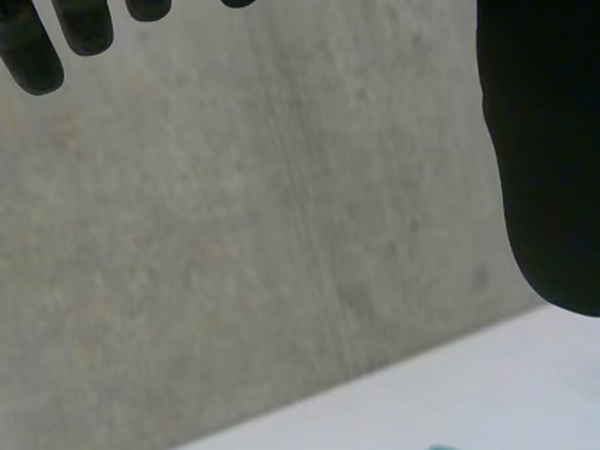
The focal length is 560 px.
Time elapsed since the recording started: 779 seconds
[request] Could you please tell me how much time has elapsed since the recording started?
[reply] 779 seconds have elapsed since the recording started.
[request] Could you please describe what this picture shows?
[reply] A blurry close view shows a mottled grey, concrete-like surface next to a plain white surface, with black gripper parts at the top and right and a bit of something teal at the bottom edge.
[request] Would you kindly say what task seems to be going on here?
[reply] Unclear; no task is visible.
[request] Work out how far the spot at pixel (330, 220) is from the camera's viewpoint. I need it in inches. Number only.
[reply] 28.2
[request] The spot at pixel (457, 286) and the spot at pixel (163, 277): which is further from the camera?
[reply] spot at pixel (457, 286)
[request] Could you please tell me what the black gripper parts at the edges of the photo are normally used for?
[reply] They are normally used for grasping and holding objects.
